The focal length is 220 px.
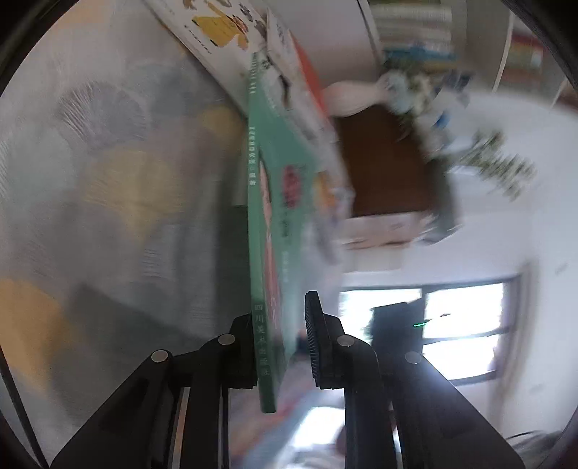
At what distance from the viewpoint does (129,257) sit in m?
0.080

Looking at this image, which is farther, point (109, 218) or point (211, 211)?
point (211, 211)

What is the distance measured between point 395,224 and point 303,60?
0.524 metres

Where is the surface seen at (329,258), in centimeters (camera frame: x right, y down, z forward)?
(6.4, 2.6, 33.2)

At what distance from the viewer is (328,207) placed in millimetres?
337

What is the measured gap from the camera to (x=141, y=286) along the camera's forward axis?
0.083 metres

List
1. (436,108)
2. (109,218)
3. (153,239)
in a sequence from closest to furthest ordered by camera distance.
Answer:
(109,218) < (153,239) < (436,108)

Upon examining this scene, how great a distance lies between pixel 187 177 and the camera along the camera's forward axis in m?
0.112

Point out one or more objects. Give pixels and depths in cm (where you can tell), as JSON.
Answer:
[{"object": "cloth", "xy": [108, 201], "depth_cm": 7.0}, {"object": "brown box", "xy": [382, 162], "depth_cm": 52.5}, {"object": "green book", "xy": [269, 201]}, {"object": "window", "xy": [459, 324]}]

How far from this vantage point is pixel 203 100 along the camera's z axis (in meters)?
0.119

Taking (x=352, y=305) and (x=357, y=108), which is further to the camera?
(x=352, y=305)

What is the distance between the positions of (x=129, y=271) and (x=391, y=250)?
69.22 inches

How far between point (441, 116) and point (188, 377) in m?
0.646

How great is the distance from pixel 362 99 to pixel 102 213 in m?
0.537

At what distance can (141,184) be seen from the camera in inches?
3.36

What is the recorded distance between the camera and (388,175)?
1.694ft

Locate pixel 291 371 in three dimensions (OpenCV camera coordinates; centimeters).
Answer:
(0.5, 14.4, 21.7)

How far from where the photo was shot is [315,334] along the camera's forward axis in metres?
0.088
